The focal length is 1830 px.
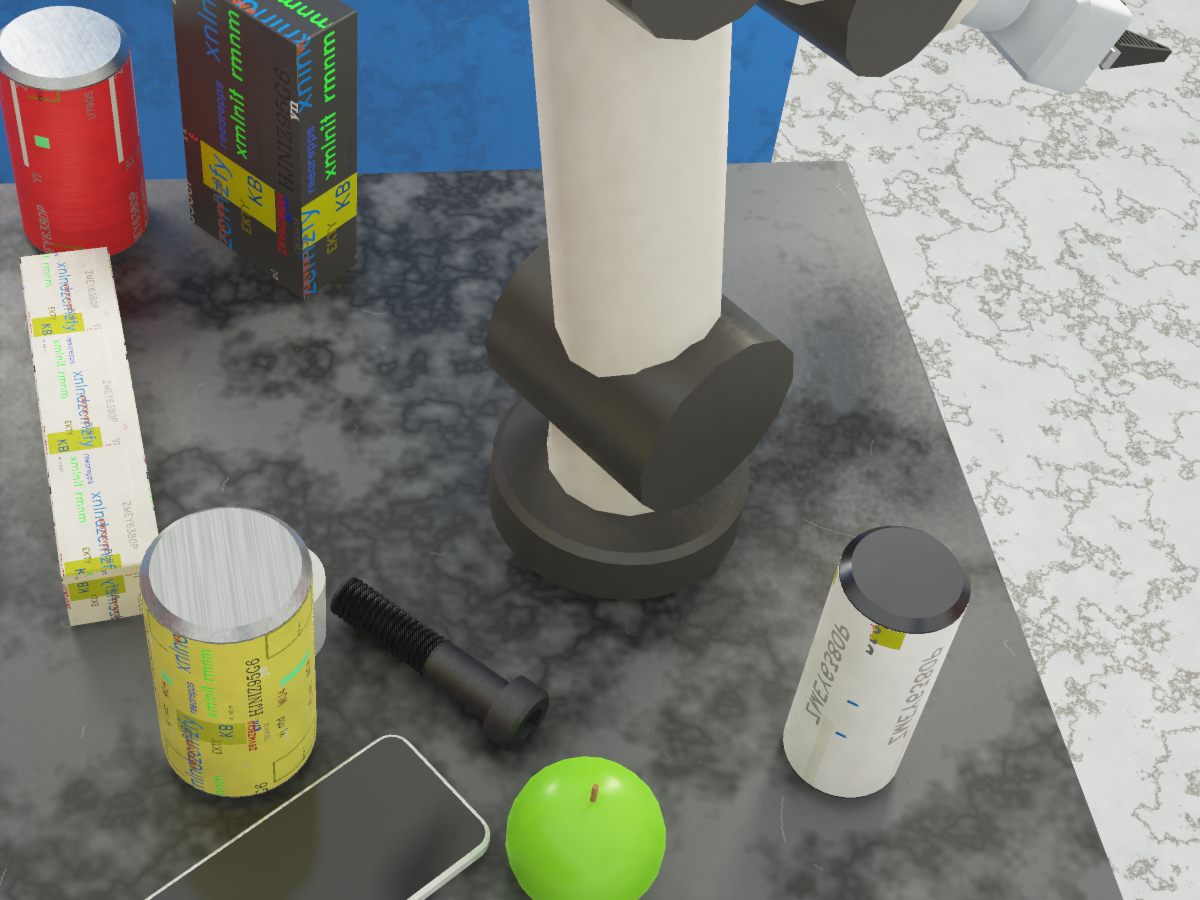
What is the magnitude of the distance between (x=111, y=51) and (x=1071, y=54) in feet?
1.556

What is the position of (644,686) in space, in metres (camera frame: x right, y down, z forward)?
(0.020, 0.108, 0.838)

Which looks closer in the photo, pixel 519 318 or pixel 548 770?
pixel 548 770

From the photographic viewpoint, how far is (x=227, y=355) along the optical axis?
0.945m

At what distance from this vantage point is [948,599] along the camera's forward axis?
28.28 inches

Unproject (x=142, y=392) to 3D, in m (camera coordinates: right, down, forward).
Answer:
(-0.230, -0.029, 0.923)

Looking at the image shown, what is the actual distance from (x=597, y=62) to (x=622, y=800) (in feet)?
0.953

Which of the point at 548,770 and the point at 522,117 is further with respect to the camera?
the point at 522,117

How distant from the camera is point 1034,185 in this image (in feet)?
8.249

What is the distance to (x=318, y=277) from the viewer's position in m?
0.975

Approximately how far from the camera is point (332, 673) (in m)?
0.825

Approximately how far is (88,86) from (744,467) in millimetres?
369

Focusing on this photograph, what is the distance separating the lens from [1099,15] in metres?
0.894

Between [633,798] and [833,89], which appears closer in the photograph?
[633,798]

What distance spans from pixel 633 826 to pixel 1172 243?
194.2 cm

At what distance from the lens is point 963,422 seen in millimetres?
2206

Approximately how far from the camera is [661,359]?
77.3cm
